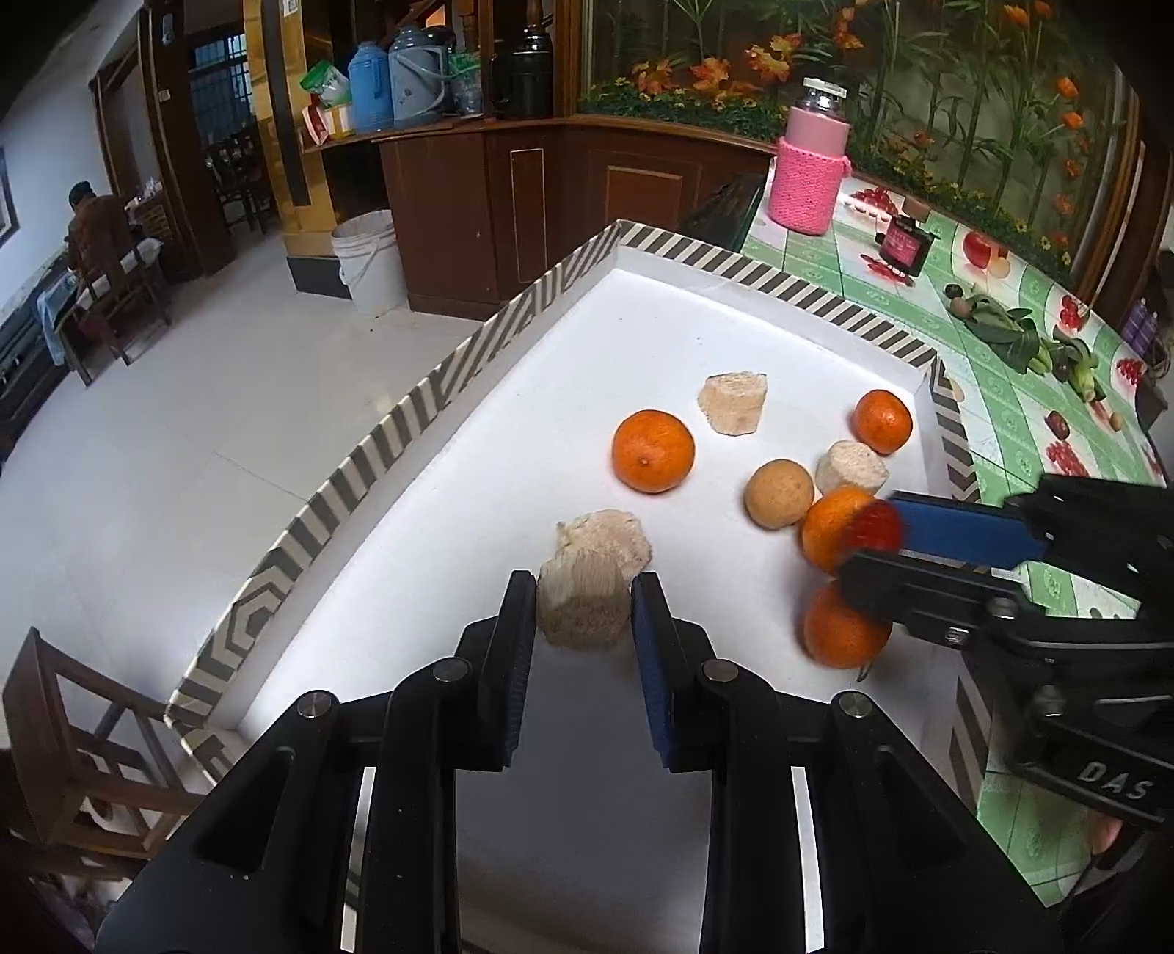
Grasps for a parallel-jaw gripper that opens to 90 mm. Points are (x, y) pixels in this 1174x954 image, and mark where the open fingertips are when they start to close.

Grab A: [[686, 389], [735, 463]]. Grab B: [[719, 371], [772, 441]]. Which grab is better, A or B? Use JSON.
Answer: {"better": "B", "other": "slips"}

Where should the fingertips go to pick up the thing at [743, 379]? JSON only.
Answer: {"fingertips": [[680, 381], [779, 429]]}

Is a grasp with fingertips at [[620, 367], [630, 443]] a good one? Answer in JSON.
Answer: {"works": false, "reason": "finger_hits_object"}

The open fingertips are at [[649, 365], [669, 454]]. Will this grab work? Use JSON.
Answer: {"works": false, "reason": "finger_hits_object"}

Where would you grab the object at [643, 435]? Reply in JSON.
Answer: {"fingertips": [[565, 466], [726, 468]]}

